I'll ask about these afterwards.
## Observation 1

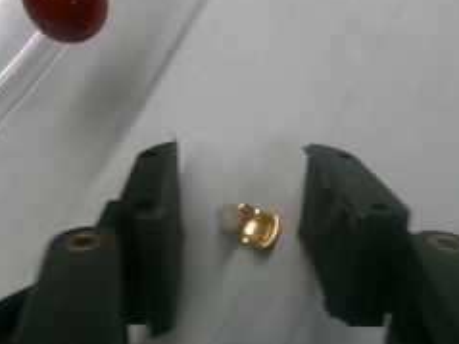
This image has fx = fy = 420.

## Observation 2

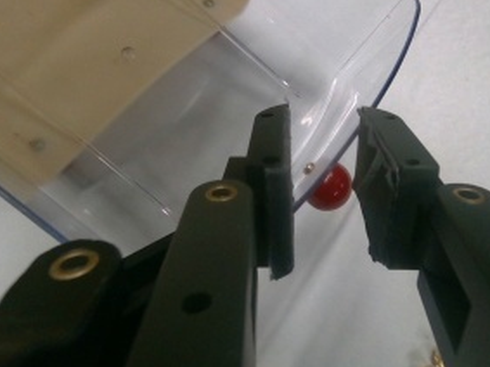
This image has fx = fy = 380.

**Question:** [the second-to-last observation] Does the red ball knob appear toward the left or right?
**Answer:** left

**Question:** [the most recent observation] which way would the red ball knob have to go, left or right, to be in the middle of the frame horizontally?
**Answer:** left

